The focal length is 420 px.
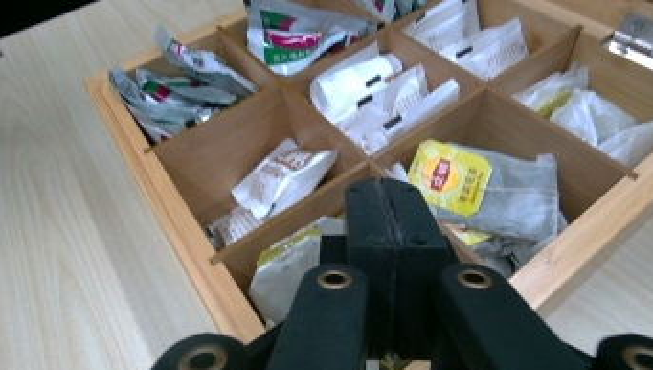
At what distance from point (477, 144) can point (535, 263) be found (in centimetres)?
8.7

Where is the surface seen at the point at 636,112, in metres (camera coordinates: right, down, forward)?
(0.156, -0.037, 0.202)

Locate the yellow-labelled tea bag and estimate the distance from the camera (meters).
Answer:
(487, 188), 0.171 meters

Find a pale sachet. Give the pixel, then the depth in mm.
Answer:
(286, 271), 158 mm

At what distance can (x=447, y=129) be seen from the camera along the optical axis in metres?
0.187

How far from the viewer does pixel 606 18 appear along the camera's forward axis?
205 mm

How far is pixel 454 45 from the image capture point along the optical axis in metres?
0.242

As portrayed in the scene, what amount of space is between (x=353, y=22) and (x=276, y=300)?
149 millimetres

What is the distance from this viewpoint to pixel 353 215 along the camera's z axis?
0.304 feet

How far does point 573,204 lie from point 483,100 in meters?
0.060

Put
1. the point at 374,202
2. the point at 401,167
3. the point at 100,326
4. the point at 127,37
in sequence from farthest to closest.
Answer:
the point at 127,37
the point at 100,326
the point at 401,167
the point at 374,202

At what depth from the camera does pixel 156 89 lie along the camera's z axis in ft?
0.760

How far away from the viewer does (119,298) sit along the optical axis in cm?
22.9

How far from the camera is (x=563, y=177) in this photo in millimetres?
173

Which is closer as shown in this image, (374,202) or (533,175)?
(374,202)

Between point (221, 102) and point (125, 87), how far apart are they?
2.31 inches

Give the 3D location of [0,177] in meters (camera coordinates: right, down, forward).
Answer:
(-0.230, -0.005, 0.300)

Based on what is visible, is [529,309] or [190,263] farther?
[190,263]

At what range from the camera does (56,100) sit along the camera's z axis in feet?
1.145
